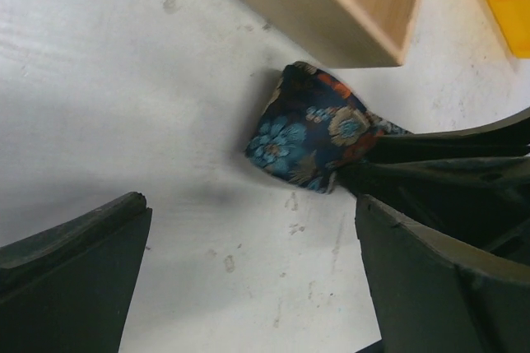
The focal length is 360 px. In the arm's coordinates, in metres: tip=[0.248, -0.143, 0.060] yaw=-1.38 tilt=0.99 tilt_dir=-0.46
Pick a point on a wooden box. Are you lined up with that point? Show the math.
Wooden box: at (340, 2)
Where the gripper would land if lowered vertically: (186, 180)
Gap right in the image ~ 0.050 m
Gap up in the image ~ 0.086 m
Image right, in the arm's axes = (cos(yaw), sin(yaw)) = (cos(-1.38), sin(-1.38)) = (0.190, -0.982)
Image up, in the arm's axes = (-sin(yaw), cos(yaw)) = (0.982, 0.190)
Move = gap right * image right + gap up * image up = 0.050 * (0.190, -0.982) + 0.086 * (0.982, 0.190) = (0.094, -0.033) m
Target = tip + move = (0.248, -0.143) + (0.094, -0.033) = (0.342, -0.176) m
Length of the move = sqrt(0.094**2 + (-0.033)**2) = 0.100 m
Lined up (within 0.02 m)? 0.100 >= 0.02, so no
